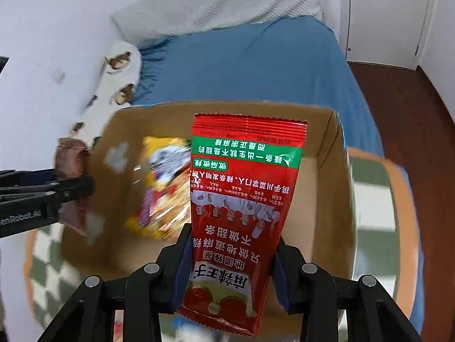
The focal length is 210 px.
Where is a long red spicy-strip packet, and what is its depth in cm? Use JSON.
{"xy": [244, 161], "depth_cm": 8.4}
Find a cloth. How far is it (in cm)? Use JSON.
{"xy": [219, 7], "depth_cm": 104.6}
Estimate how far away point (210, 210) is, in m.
0.093
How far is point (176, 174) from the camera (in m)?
0.297
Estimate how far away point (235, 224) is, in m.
0.091
